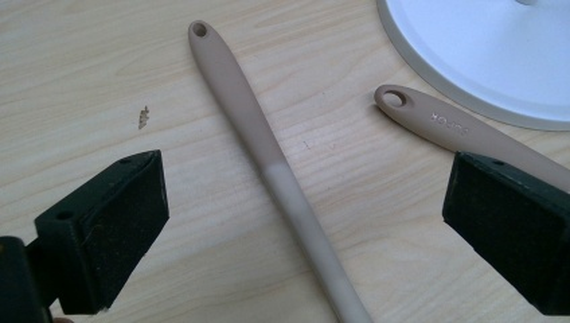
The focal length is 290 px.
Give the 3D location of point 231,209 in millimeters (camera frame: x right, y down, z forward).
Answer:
(-30, 27, 165)

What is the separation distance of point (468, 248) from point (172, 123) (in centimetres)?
18.8

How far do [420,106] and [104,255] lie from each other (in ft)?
0.555

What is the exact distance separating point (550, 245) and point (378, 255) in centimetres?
10.2

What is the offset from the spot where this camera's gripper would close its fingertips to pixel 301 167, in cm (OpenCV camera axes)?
(0.0, 0.1, 6.3)

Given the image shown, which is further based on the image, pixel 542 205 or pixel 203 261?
pixel 203 261

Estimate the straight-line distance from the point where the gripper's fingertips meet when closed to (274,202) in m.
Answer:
0.062

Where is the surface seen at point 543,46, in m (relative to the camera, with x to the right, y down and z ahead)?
(0.179, -0.079, 0.200)

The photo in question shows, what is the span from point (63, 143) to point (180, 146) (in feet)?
0.233

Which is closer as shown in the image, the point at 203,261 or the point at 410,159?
the point at 203,261

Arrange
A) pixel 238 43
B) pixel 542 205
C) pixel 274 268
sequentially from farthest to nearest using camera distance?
1. pixel 238 43
2. pixel 274 268
3. pixel 542 205

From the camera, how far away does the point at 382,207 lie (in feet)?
0.551

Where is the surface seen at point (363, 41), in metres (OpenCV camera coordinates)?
(0.057, -0.086, 0.208)

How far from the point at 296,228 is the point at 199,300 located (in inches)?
2.45

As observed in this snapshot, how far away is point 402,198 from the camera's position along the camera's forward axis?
17.0 cm

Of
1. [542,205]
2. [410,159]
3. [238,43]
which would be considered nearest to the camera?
[542,205]

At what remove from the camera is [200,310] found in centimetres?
14.8

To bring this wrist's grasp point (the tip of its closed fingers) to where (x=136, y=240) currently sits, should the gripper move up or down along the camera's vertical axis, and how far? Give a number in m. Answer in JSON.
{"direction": "down", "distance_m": 0.019}

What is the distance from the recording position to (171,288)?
151 mm

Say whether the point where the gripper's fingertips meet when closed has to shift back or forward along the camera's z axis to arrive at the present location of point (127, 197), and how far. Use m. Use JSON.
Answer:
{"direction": "back", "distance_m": 0.039}

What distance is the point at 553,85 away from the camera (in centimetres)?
18.9

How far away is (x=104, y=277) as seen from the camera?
0.211ft

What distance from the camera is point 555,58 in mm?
197

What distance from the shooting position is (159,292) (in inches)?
5.90

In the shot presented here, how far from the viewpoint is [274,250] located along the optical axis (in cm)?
15.8

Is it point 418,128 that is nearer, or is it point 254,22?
point 418,128
